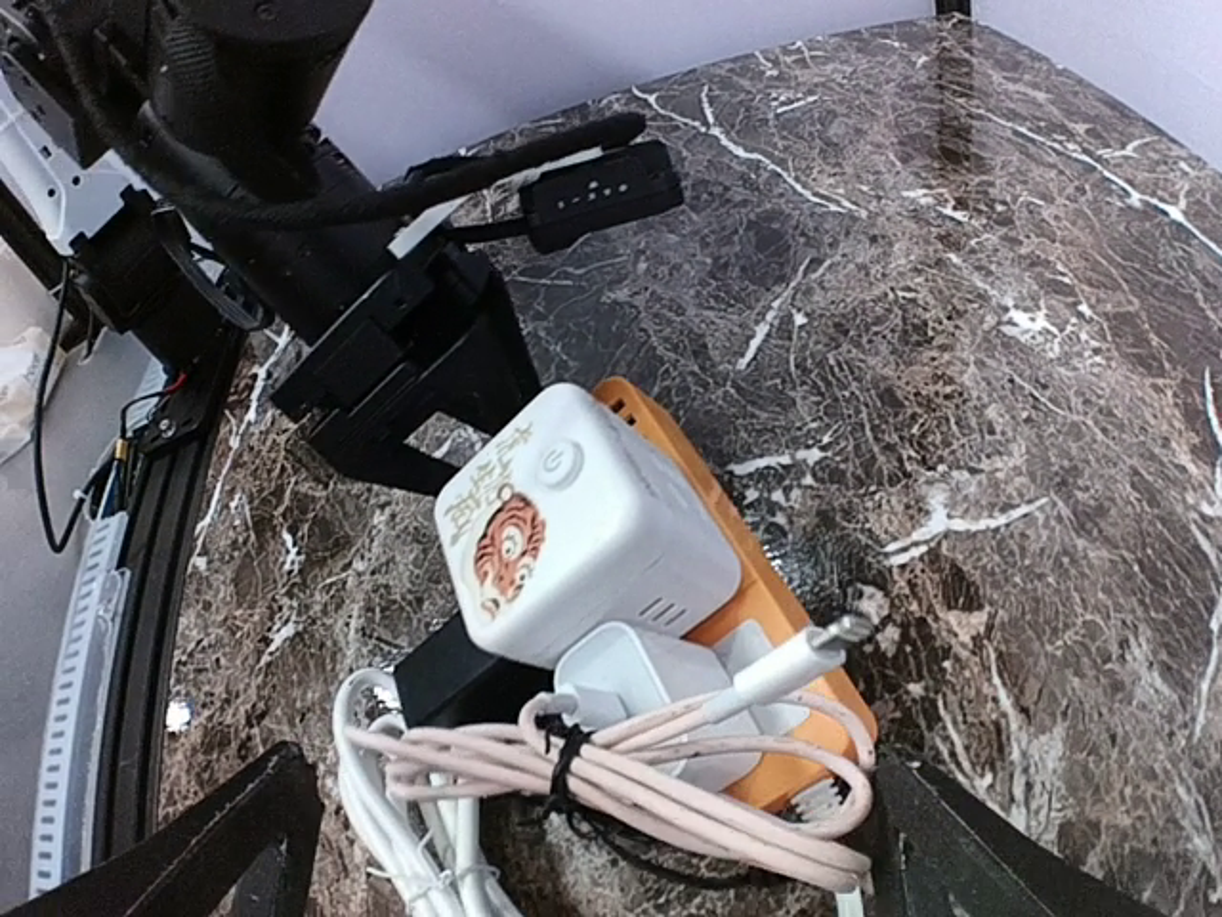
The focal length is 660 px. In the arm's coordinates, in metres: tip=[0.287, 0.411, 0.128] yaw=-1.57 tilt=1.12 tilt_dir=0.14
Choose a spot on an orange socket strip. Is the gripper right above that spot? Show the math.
Orange socket strip: pixel (766, 600)
Spot straight below the gripper: (605, 797)
Error right in the image ≈ 0.029 m
Error up in the image ≈ 0.058 m
Image right, in the arm's axes = (cos(yaw), sin(yaw)) = (cos(-1.57), sin(-1.57)) = (0.001, -1.000)
Image up, in the arm's axes = (-sin(yaw), cos(yaw)) = (1.000, 0.001)
Move = error right · image right + error up · image up = 0.029 · (0.001, -1.000) + 0.058 · (1.000, 0.001) = (0.058, -0.029) m
New position = tip + move = (0.287, 0.411) + (0.058, -0.029) = (0.345, 0.382) m
Distance to move = √(0.058² + (-0.029)²) = 0.065 m
Lined up (within 0.02 m)? 0.065 ≥ 0.02, so no
